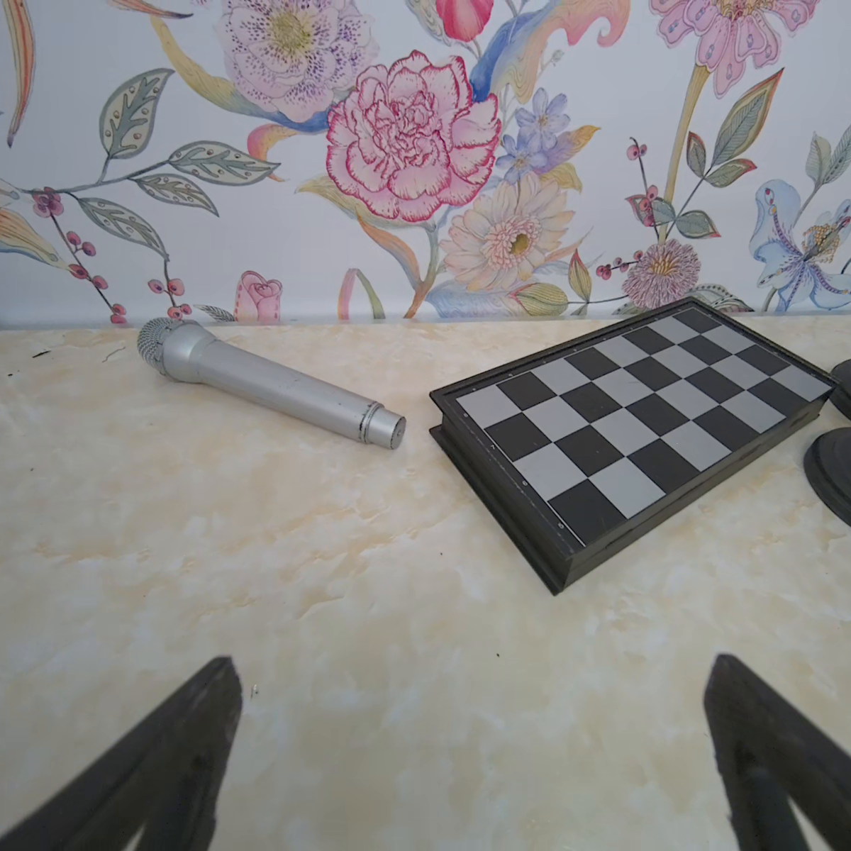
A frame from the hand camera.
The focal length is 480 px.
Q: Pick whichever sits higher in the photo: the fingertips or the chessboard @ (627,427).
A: the chessboard @ (627,427)
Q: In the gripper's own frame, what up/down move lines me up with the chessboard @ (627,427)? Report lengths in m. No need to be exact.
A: 0.08 down
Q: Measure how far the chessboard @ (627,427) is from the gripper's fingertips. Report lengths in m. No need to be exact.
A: 0.27
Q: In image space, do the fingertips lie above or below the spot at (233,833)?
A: above
